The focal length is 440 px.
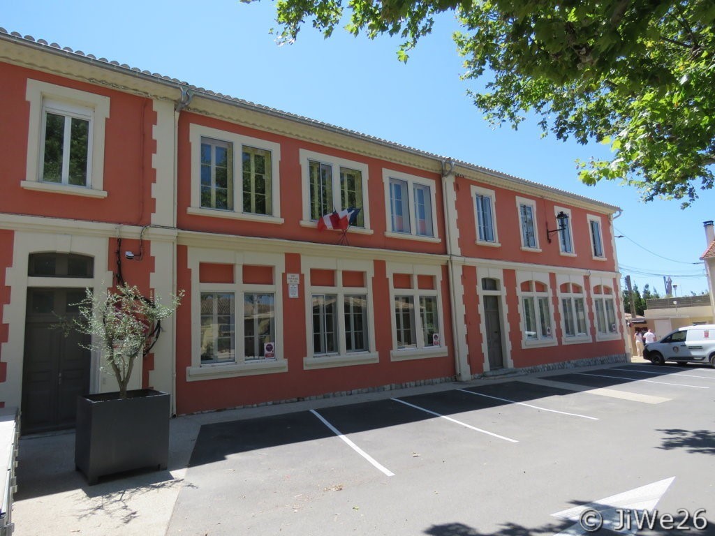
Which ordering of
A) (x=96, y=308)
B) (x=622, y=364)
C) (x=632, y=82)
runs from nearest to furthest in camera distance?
1. (x=632, y=82)
2. (x=96, y=308)
3. (x=622, y=364)

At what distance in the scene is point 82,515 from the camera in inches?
171

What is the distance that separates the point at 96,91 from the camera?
8.54 metres

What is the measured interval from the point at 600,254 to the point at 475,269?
9095 mm

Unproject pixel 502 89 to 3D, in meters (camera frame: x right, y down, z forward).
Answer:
(3.24, -3.99, 9.73)

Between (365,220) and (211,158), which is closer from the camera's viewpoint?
(211,158)

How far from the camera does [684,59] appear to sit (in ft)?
23.8

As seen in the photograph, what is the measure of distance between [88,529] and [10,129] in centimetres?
702

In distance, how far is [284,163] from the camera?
10.9 metres

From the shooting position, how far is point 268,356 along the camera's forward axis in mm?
9891

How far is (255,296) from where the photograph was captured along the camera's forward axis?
10.0m

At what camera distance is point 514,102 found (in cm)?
998

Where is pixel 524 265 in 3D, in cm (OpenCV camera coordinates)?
(612, -9, 1599)

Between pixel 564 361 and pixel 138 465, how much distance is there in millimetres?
15463

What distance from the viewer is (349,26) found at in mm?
6348

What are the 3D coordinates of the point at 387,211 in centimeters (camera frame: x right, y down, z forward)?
(89, -164, 1270)

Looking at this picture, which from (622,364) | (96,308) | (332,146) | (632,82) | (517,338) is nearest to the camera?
(632,82)

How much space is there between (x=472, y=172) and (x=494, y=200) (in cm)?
153

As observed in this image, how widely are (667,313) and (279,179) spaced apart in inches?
1423

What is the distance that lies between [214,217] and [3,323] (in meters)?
4.15

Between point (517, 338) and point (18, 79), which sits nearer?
point (18, 79)

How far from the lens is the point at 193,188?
372 inches

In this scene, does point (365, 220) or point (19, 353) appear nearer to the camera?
point (19, 353)
